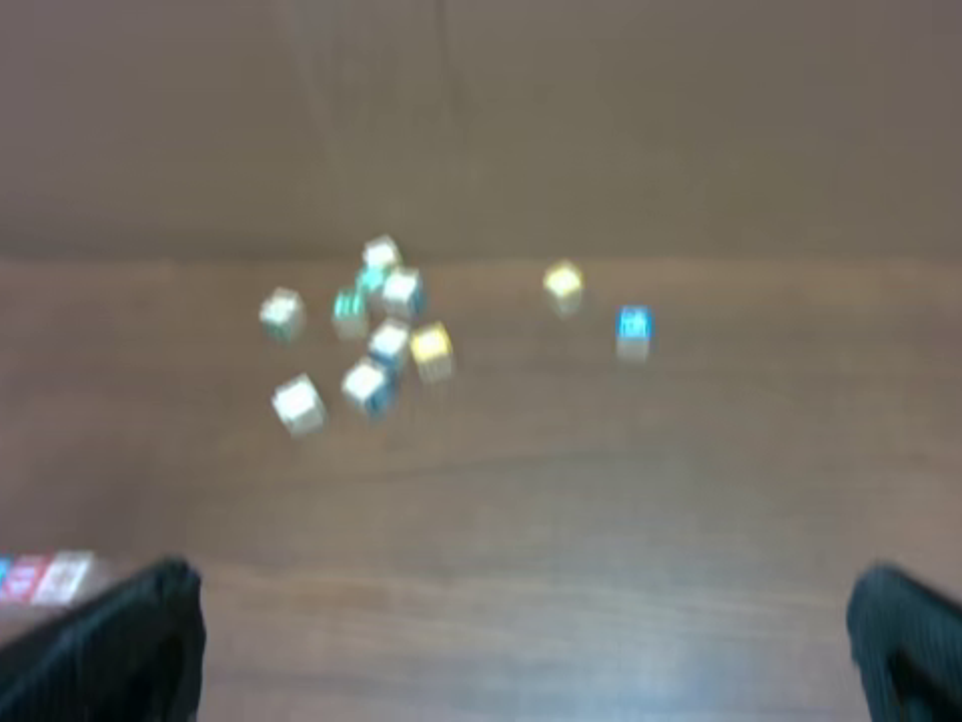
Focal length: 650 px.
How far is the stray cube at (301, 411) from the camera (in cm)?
58.6
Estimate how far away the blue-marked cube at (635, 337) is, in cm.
61.3
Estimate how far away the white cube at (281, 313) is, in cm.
66.3
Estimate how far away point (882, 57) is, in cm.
54.3
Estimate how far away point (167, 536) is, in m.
0.526
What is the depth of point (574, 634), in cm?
44.5
